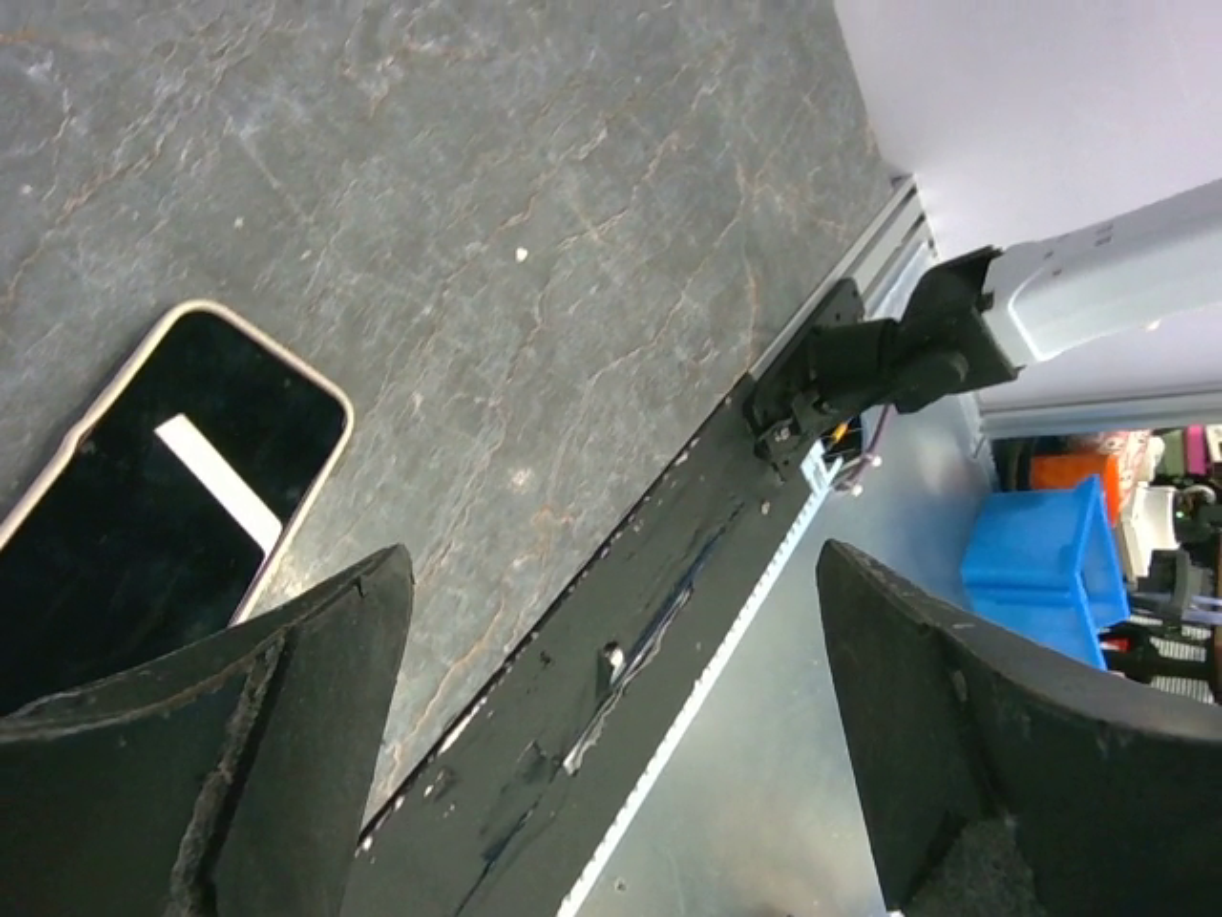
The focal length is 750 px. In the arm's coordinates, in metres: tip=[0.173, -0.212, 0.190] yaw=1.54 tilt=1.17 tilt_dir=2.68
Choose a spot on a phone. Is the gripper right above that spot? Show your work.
Phone: at (142, 545)
Spot straight below the gripper: (281, 550)
Gap right in the image: about -0.044 m
Gap up in the image: about 0.002 m
Image right, in the arm's axes = (cos(yaw), sin(yaw)) = (cos(1.54), sin(1.54)) = (0.031, 1.000)
Image up, in the arm's axes = (-sin(yaw), cos(yaw)) = (-1.000, 0.031)
Move = gap right * image right + gap up * image up = -0.044 * (0.031, 1.000) + 0.002 * (-1.000, 0.031) = (-0.003, -0.044) m
Target = tip + move = (0.173, -0.212) + (-0.003, -0.044) = (0.170, -0.256) m
Distance to move = sqrt((-0.003)^2 + (-0.044)^2) = 0.044 m
Lined up (within 0.02 m)? 0.044 >= 0.02, so no
